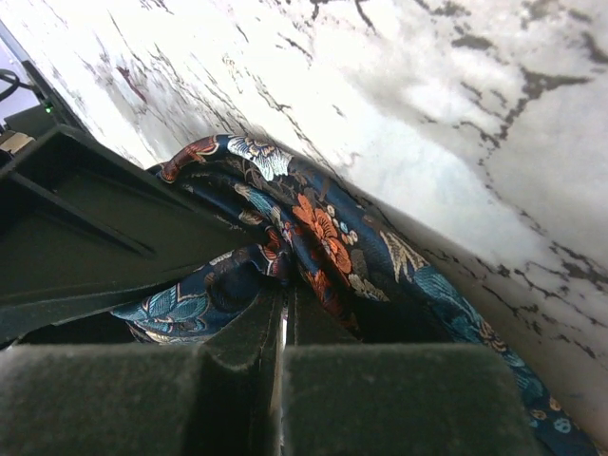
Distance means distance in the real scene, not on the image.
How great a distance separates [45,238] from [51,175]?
0.073ft

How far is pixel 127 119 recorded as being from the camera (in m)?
0.236

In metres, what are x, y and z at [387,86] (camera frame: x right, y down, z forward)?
(0.014, -0.026, 0.066)

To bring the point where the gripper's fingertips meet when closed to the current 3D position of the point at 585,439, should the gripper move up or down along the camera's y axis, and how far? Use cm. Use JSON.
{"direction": "down", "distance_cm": 2.2}

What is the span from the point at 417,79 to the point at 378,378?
0.049 m

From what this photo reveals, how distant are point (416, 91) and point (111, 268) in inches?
3.96

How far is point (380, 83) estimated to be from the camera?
0.067 m

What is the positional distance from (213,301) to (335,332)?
0.168 ft

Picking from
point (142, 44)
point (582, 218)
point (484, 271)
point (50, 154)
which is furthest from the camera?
point (142, 44)

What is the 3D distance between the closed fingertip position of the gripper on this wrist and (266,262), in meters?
0.028

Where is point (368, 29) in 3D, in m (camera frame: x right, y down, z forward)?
(0.010, -0.034, 0.063)

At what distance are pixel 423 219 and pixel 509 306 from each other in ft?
0.078

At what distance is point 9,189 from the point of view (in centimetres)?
11.0

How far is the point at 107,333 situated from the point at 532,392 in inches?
5.52

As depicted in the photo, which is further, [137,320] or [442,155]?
[137,320]

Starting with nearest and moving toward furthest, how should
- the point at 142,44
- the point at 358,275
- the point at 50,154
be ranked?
the point at 358,275, the point at 50,154, the point at 142,44

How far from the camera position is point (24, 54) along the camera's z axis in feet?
1.571

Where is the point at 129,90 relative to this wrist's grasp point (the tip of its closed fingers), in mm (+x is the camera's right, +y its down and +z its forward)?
(-88, -94, 48)

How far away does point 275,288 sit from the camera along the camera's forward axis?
4.77 inches

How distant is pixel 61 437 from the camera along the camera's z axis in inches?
1.16

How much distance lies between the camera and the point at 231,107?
11.7 centimetres

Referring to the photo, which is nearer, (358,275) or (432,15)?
(432,15)

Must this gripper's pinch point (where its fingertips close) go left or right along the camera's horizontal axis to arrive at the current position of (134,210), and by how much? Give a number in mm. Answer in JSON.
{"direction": "left", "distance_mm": 53}

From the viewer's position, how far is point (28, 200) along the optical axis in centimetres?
11.6

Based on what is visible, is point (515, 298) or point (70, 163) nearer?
point (515, 298)

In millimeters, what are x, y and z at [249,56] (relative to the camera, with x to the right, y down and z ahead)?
(-14, -44, 94)

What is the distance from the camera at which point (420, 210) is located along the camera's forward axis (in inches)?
3.06
